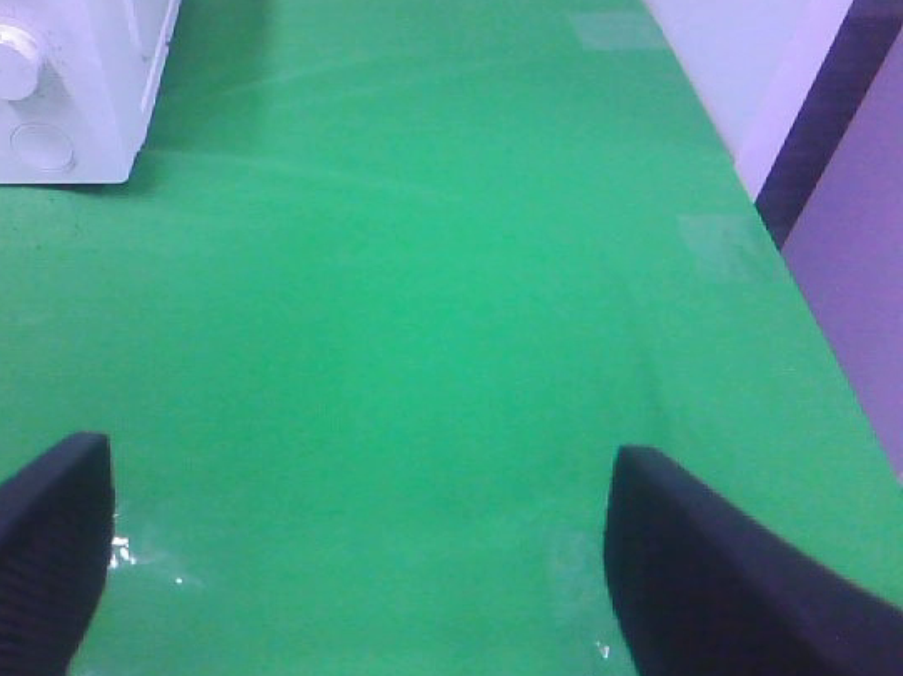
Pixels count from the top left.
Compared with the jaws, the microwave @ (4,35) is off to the left.
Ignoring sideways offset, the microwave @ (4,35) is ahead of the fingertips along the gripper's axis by 353 mm.
